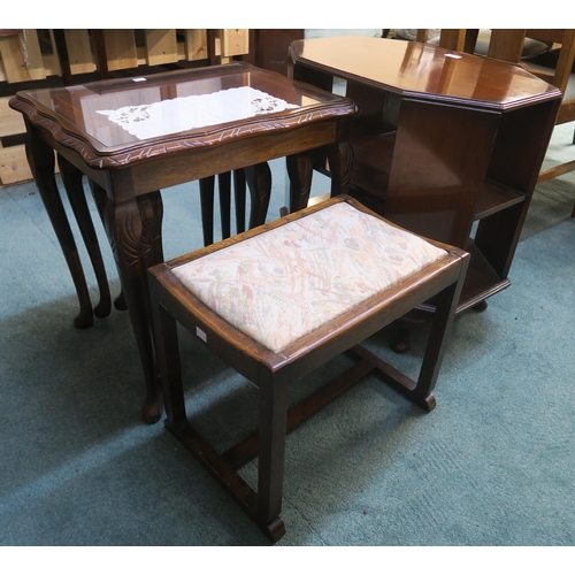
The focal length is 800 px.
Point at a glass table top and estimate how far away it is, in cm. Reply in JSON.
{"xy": [174, 105], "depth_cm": 141.0}
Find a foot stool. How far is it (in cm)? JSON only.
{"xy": [297, 323], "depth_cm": 115.3}
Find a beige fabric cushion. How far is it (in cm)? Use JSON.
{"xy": [304, 271], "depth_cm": 124.3}
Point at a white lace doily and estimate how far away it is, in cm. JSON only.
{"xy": [196, 112], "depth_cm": 138.1}
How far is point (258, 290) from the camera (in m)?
1.198
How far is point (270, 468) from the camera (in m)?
1.202
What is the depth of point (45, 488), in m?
1.338
